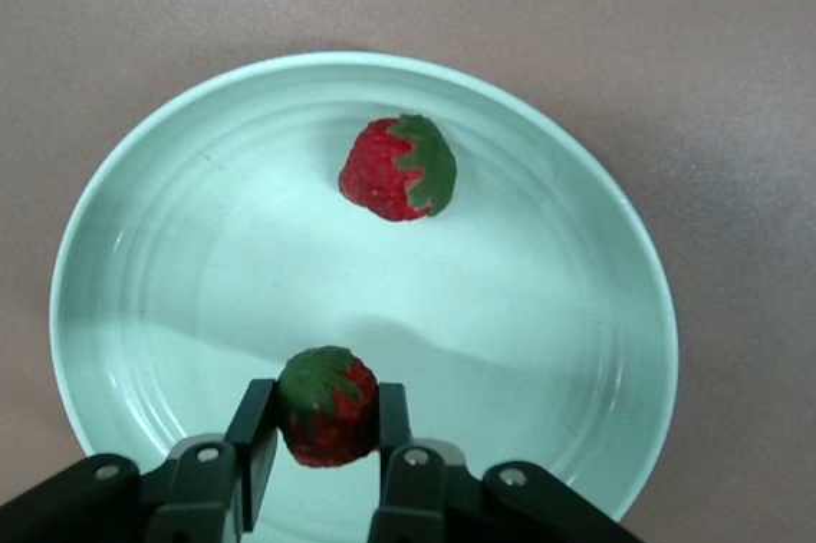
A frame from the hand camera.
(1) From this vantage point, how far off is the strawberry near (325, 387)? Answer in a sentence.
Solution: The range from the camera to the strawberry near (325, 387) is 5.7in.
(2) Quick check: width of the strawberry near (325, 387)? Answer in a sentence.
Solution: A gripper closing on the strawberry near (325, 387) needs an opening of about 1.0in.
(3) If I'm looking through this camera, how far away is the plate near (217, 257)? Answer in a sentence.
Solution: The camera is separated from the plate near (217, 257) by 7.6in.
